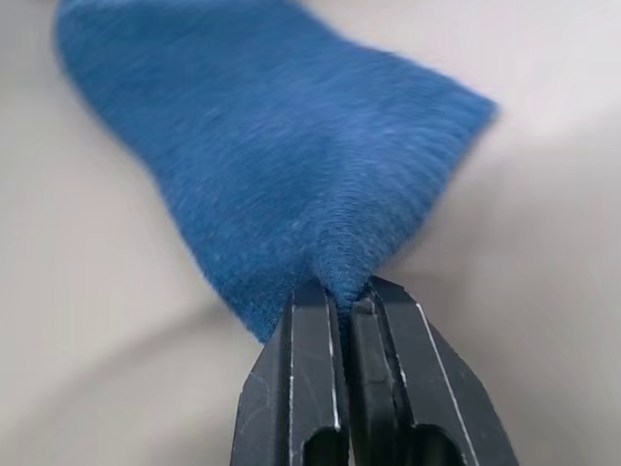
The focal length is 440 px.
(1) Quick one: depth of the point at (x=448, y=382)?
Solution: about 0.062 m
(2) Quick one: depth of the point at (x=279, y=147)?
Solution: about 0.113 m
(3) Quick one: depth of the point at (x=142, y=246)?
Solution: about 0.113 m
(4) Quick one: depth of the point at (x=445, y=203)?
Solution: about 0.104 m
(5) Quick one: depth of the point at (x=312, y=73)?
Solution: about 0.127 m
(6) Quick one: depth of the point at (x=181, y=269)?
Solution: about 0.108 m
